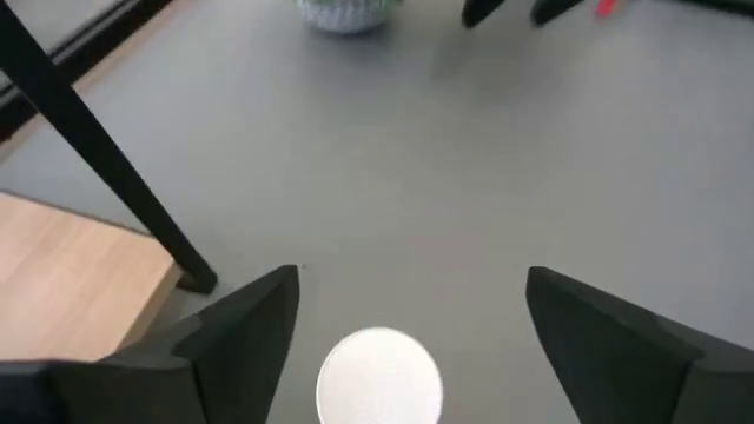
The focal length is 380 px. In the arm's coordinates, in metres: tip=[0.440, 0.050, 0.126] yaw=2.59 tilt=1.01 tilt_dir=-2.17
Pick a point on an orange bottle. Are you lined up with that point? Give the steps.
Orange bottle: pixel (379, 377)
Spot straight below the gripper: (400, 338)
Offset right in the picture ≈ -0.008 m
Offset up in the picture ≈ -0.014 m
Picture right, in the arm's axes = (cos(yaw), sin(yaw)) = (cos(2.59), sin(2.59)) = (-0.852, 0.524)
Picture up, in the arm's axes = (-sin(yaw), cos(yaw)) = (-0.524, -0.852)
Move = offset right × picture right + offset up × picture up = -0.008 × (-0.852, 0.524) + (-0.014) × (-0.524, -0.852) = (0.014, 0.008) m
New position = tip + move = (0.440, 0.050) + (0.014, 0.008) = (0.454, 0.058) m
Length of the move = √(0.014² + 0.008²) = 0.016 m
Lined up (within 0.02 m)? 0.016 < 0.02, so yes
